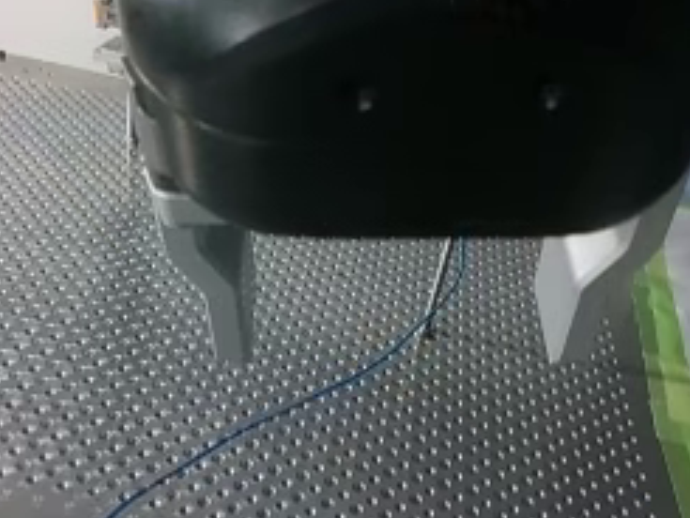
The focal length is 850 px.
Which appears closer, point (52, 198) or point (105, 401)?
point (105, 401)

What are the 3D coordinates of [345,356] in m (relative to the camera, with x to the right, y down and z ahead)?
(0.000, 0.080, 0.702)

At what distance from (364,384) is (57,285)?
27.0cm

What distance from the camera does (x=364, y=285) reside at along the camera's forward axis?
794mm

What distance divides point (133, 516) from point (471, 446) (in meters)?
0.253

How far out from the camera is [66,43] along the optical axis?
5.084 feet

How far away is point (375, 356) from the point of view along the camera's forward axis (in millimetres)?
708

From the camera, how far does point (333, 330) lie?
2.390 ft

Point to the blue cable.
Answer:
(291, 406)

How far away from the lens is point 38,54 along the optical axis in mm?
1565

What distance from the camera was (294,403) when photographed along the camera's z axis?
64.3 centimetres

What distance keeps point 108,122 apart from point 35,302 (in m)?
0.345

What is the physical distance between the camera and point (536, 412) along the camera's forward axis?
2.242 feet

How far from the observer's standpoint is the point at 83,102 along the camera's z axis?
1009mm

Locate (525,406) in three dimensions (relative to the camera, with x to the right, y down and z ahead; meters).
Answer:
(0.145, 0.119, 0.686)

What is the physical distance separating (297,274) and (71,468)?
0.981 ft

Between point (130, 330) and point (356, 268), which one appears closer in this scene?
point (130, 330)

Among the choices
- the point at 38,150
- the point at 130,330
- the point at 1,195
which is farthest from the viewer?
the point at 38,150
